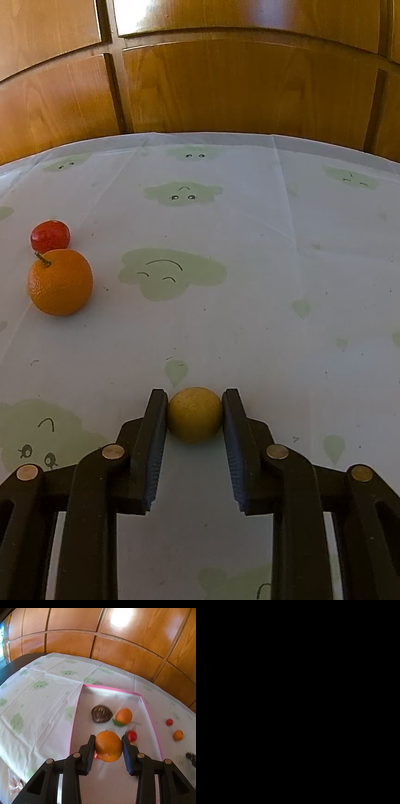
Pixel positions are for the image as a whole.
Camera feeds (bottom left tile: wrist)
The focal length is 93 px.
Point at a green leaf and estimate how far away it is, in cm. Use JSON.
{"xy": [118, 723], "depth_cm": 20.9}
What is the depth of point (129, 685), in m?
0.369
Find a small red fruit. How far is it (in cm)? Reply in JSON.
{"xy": [132, 735], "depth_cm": 19.0}
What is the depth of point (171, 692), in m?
0.489
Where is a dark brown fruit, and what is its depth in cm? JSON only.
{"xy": [101, 713], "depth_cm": 20.0}
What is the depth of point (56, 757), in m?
0.141
